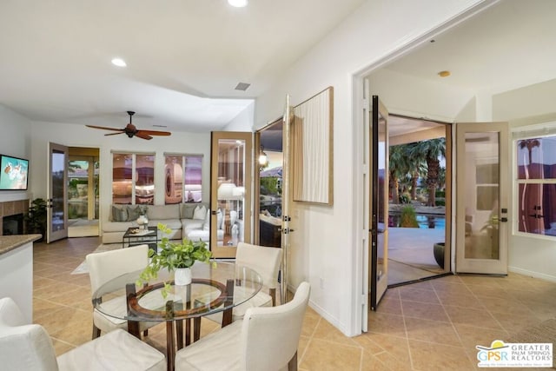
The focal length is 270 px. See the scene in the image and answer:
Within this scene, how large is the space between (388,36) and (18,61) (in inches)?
167

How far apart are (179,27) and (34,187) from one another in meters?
6.30

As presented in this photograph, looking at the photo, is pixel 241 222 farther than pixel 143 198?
No

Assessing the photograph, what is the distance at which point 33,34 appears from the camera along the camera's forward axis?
269cm

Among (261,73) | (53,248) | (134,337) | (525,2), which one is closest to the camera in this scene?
(134,337)

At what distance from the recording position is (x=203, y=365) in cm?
140

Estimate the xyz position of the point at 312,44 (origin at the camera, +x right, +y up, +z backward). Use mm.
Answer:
(373, 1530, -2928)

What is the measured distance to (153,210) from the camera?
273 inches

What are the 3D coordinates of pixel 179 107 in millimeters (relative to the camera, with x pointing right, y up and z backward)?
(-1917, 1520, -5238)

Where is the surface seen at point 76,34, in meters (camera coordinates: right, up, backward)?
(-2.01, 1.50, -2.68)

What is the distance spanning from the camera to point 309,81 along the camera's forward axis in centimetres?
307

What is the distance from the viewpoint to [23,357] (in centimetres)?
101

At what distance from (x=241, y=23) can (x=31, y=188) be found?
682cm

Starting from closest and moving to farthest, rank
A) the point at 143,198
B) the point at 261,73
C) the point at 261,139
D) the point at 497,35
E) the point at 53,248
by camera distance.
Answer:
1. the point at 497,35
2. the point at 261,73
3. the point at 261,139
4. the point at 53,248
5. the point at 143,198

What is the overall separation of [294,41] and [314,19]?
1.35 ft

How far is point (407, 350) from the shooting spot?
7.27 ft

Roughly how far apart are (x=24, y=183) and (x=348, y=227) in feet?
23.1

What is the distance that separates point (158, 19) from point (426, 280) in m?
4.59

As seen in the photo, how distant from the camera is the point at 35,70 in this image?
3.59 meters

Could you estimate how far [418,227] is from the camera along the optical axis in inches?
363

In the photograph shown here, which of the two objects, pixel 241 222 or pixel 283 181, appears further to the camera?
pixel 241 222

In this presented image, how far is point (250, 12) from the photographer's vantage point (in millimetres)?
2348
